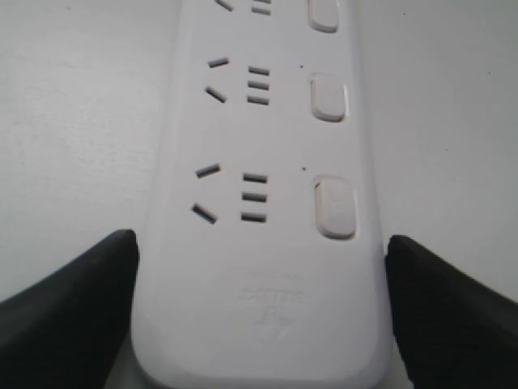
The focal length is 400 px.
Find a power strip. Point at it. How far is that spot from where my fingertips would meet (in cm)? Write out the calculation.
Where the fingertips would meet: at (263, 282), depth ≈ 12.0 cm
Power strip: at (261, 292), depth ≈ 9.0 cm
Forward = object depth - fingertip depth = 9.0 - 12.0 = -3.0 cm
Right of the fingertips ≈ -0.1 cm
Down from the fingertips ≈ -0.6 cm
Straight-line distance = √(forward² + right² + down²) = √((-3.0)² + (-0.1)² + (-0.6)²) = 3.1 cm
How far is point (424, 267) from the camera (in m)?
0.10
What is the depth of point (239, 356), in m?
0.08
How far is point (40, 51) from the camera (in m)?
0.14
